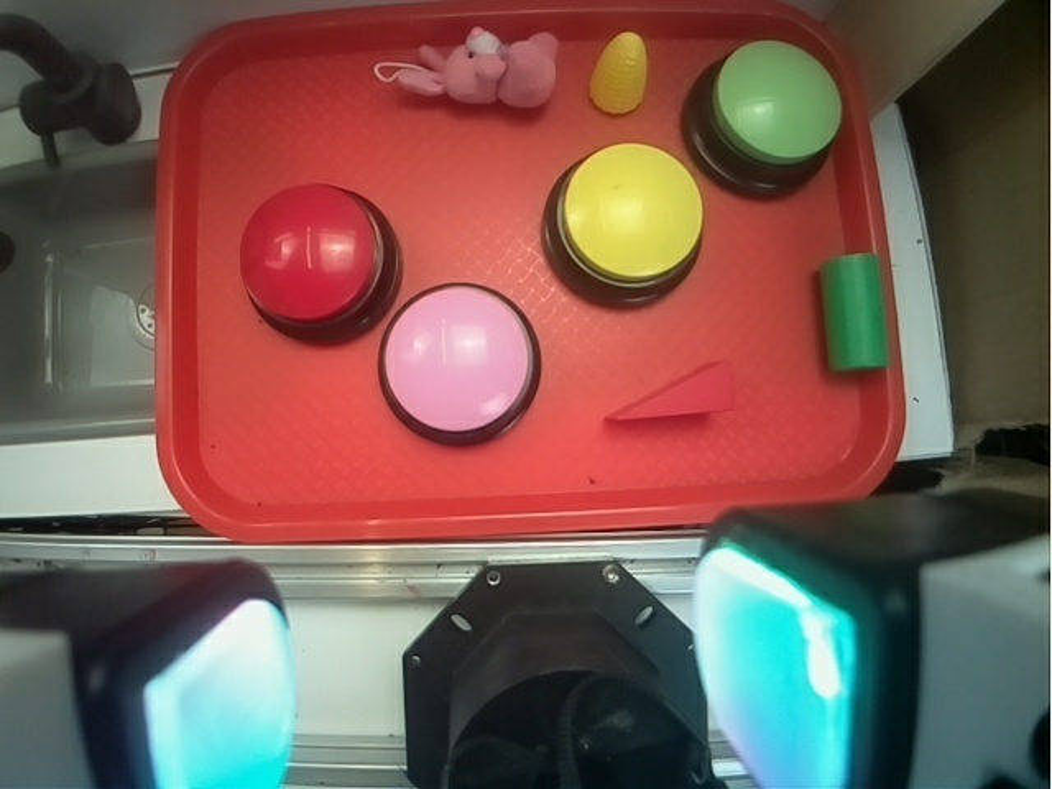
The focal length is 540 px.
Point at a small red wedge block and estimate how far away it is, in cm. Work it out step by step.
Pixel: (679, 398)
Edge pixels: (624, 406), (734, 383)
Apparent size = √((734 − 624)² + (406 − 383)²) = 112 px
Physical size ≈ 5.7 cm
Distance from the camera = focal length × physical size ÷ apparent size = 540 × 5.7 ÷ 112 = 27.5 cm
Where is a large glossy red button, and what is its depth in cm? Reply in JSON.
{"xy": [316, 255], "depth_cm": 27.0}
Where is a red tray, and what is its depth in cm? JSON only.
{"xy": [295, 477], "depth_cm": 30.2}
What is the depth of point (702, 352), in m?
0.304
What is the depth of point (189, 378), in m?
0.300
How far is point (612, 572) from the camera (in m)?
0.279
